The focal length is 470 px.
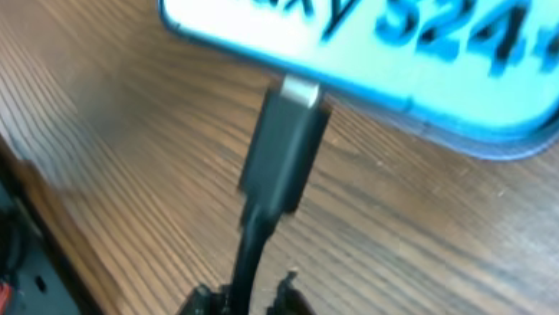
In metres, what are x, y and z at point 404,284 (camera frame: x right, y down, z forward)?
(0.070, 0.071, 0.269)

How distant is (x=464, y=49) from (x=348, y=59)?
0.016 metres

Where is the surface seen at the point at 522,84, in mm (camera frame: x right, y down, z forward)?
(31, -9, 60)

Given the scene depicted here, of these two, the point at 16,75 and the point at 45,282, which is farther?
the point at 16,75

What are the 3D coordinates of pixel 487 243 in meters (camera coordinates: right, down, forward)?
(0.113, 0.047, 0.260)

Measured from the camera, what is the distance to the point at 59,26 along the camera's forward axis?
0.436 metres

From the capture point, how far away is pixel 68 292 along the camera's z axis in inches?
12.53

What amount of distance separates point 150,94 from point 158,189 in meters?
0.081

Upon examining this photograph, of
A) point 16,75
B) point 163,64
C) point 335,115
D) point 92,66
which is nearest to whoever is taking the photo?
point 335,115

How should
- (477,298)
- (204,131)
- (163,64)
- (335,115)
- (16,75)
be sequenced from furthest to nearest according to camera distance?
(16,75), (163,64), (204,131), (335,115), (477,298)

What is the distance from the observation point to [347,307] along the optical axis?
0.277 meters

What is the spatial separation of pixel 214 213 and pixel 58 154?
166mm

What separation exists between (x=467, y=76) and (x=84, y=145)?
37.2cm

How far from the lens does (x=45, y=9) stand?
17.77 inches

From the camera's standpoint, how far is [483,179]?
269mm

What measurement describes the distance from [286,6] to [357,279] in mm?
230

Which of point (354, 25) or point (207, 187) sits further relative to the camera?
point (207, 187)

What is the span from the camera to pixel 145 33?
0.392 meters

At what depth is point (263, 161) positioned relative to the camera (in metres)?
0.083

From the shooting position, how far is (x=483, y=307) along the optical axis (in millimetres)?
253

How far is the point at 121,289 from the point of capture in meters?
0.333

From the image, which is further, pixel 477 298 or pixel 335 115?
pixel 335 115

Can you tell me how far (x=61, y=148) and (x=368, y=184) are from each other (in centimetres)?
26.4
